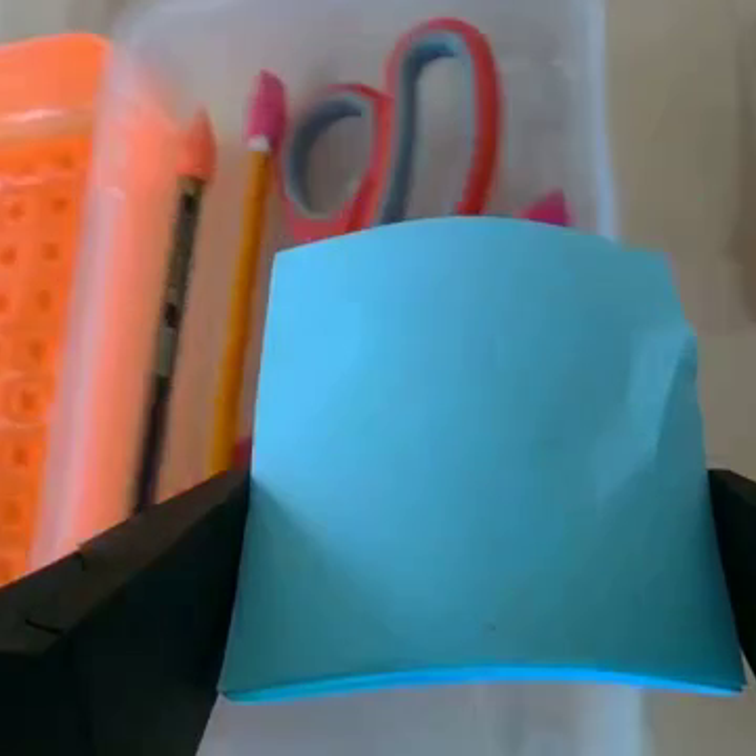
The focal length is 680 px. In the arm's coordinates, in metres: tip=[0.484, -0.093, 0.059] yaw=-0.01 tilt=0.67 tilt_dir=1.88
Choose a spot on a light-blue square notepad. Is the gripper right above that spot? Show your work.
Light-blue square notepad: pixel (471, 450)
Where the gripper would land: (496, 503)
Error right in the image: about 0.001 m
Error up in the image: about 0.004 m
Image right, in the arm's axes = (cos(yaw), sin(yaw)) = (cos(-0.01), sin(-0.01)) = (1.000, -0.010)
Image up, in the arm's axes = (-sin(yaw), cos(yaw)) = (0.010, 1.000)
Move = error right * image right + error up * image up = 0.001 * (1.000, -0.010) + 0.004 * (0.010, 1.000) = (0.001, 0.004) m
Goal = tip + move = (0.484, -0.093) + (0.001, 0.004) = (0.485, -0.089) m
Length of the move = sqrt(0.001^2 + 0.004^2) = 0.004 m
Lined up (within 0.02 m)? 0.004 < 0.02, so yes
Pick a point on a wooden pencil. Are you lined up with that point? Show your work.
Wooden pencil: pixel (244, 276)
Where the gripper would land: (496, 503)
Error right in the image: about -0.079 m
Error up in the image: about 0.073 m
Image right, in the arm's axes = (cos(yaw), sin(yaw)) = (cos(-0.01), sin(-0.01)) = (1.000, -0.010)
Image up, in the arm's axes = (-sin(yaw), cos(yaw)) = (0.010, 1.000)
Move = error right * image right + error up * image up = -0.079 * (1.000, -0.010) + 0.073 * (0.010, 1.000) = (-0.078, 0.074) m
Goal = tip + move = (0.484, -0.093) + (-0.078, 0.074) = (0.406, -0.019) m
Length of the move = sqrt((-0.078)^2 + 0.074^2) = 0.108 m
Lined up (within 0.02 m)? 0.108 >= 0.02, so no
